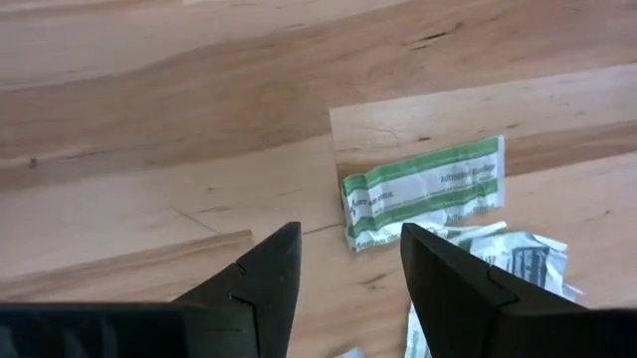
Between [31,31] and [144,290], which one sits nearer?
[31,31]

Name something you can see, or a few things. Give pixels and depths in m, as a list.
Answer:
- green-striped sachet [423,189]: 0.145 m

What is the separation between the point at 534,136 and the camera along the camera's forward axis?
0.498 feet

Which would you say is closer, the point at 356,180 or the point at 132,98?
the point at 132,98

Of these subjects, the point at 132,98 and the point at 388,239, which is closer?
the point at 132,98

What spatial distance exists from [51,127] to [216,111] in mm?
58

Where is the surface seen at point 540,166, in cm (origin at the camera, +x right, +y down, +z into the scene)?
(10.8, -0.8, 15.6)

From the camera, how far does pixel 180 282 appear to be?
13.6 centimetres

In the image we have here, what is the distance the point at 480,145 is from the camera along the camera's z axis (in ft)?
0.482

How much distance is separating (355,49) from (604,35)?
0.119m

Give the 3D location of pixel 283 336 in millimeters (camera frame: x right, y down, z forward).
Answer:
(-9, 38, 79)

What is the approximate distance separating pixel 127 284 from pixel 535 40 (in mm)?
204

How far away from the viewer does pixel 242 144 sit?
12.8cm

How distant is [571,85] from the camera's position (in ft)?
0.490

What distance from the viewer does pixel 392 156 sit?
0.461ft

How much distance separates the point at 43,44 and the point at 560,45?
20.7 cm

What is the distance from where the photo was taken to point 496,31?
137 millimetres

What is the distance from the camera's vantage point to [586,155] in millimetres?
159
